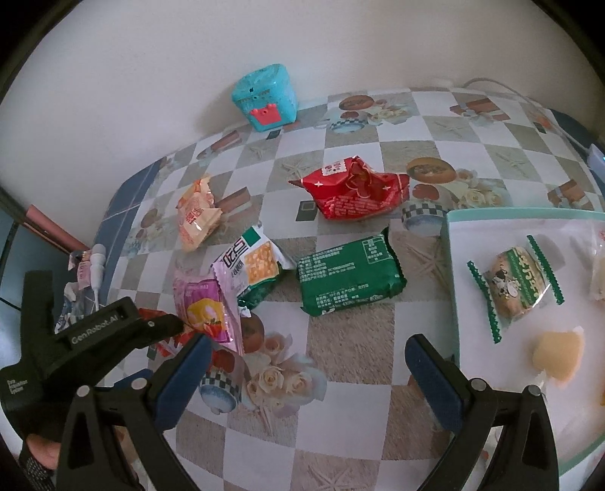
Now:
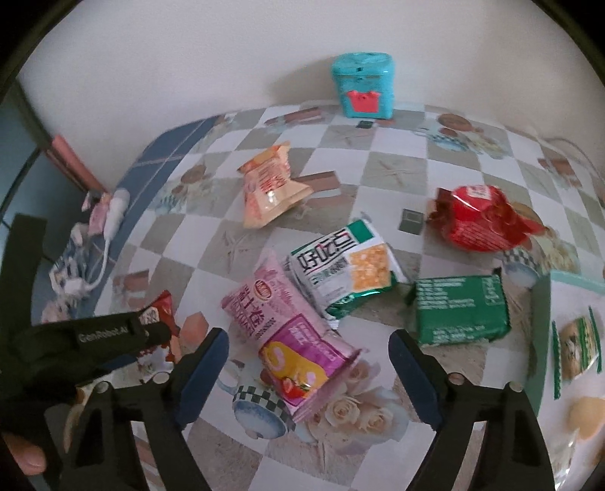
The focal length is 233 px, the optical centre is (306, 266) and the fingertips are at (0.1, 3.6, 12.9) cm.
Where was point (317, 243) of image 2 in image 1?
[224, 254]
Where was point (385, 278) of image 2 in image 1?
[274, 268]
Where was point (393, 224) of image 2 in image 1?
[291, 217]
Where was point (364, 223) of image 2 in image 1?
[254, 229]
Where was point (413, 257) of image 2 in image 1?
[309, 240]
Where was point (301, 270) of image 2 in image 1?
[215, 277]
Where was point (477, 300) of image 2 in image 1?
[357, 262]
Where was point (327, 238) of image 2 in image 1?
[230, 248]
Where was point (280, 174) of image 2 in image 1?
[198, 205]
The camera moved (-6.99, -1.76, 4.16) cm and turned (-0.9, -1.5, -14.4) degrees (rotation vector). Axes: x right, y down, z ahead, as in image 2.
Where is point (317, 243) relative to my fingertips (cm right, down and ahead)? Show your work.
Same point in image 1: (224, 254)
Lens distortion: small
Without the rotation = (224, 254) rotated by (0.9, 1.5, 14.4) degrees = (237, 231)
Disparity in x = 237 - 317 = -80 px
Pixels from centre = 237 - 306 = -69 px
Depth = (focal length · move right - pixels from centre · move ahead) / disparity = (233 · (-6.99) - (-69) · 4.16) / (-80) = (-1628.67 - (-287.04)) / (-80) = -1341.63 / (-80) = 16.8 cm
Right of the camera = (x - centre x) · depth / focal length = (317 - 306) · 16.8 / 233 = 0.8 cm
Down from the camera = (y - centre y) · depth / focal length = (243 - 266) · 16.8 / 233 = -1.7 cm
From the fingertips = (right, down, depth) - fingertips = (0.8, -1.7, 16.8) - (0.1, 3.6, 12.9) = (0.7, -5.3, 3.9) cm
Between the fingers? no
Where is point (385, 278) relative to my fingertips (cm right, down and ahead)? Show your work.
Same point in image 1: (274, 268)
Lens distortion: small
Without the rotation = (274, 268) rotated by (0.9, 1.5, 14.4) degrees = (281, 257)
Disparity in x = 281 - 385 = -104 px
Pixels from centre = 281 - 306 = -25 px
Depth = (focal length · move right - pixels from centre · move ahead) / disparity = (233 · (-6.99) - (-25) · 4.16) / (-104) = (-1628.67 - (-104)) / (-104) = -1524.67 / (-104) = 14.7 cm
Right of the camera = (x - centre x) · depth / focal length = (385 - 306) · 14.7 / 233 = 5.0 cm
Down from the camera = (y - centre y) · depth / focal length = (278 - 266) · 14.7 / 233 = 0.8 cm
From the fingertips = (right, down, depth) - fingertips = (5.0, 0.8, 14.7) - (0.1, 3.6, 12.9) = (4.9, -2.8, 1.8) cm
Between the fingers? no
